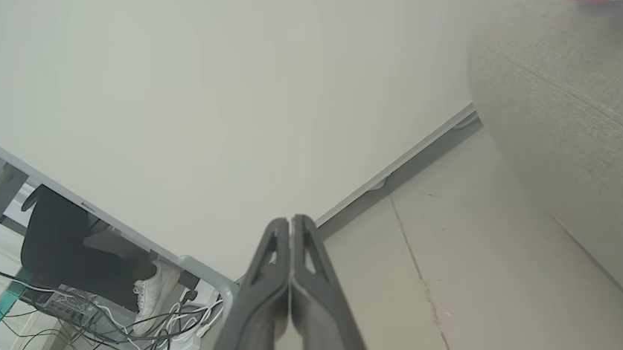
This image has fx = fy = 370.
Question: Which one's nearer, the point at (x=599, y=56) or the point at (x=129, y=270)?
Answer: The point at (x=599, y=56)

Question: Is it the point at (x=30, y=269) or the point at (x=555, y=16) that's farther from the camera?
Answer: The point at (x=30, y=269)

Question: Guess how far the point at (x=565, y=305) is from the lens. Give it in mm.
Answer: 476mm

